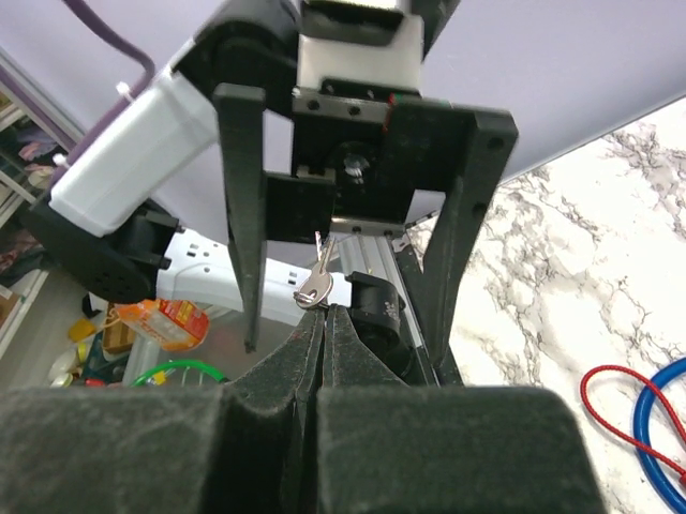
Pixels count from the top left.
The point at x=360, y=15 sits 0.17m from the camera.
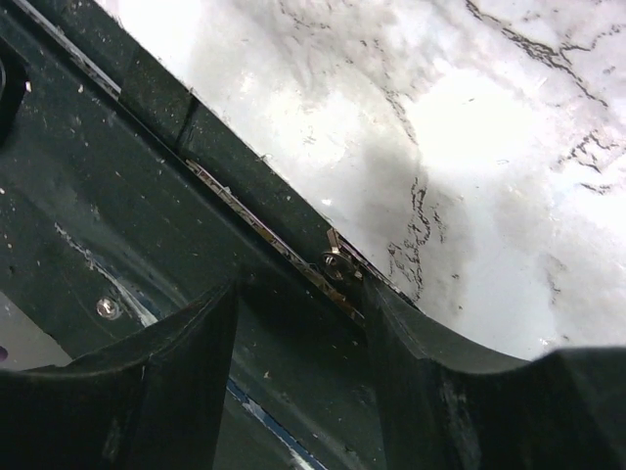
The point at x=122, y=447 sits 0.06m from the camera.
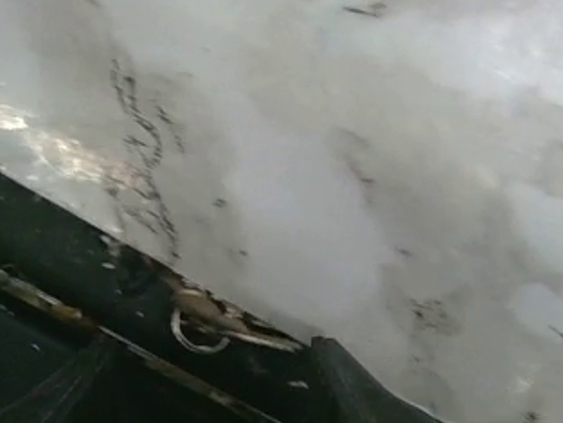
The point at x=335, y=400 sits 0.11m from the camera.
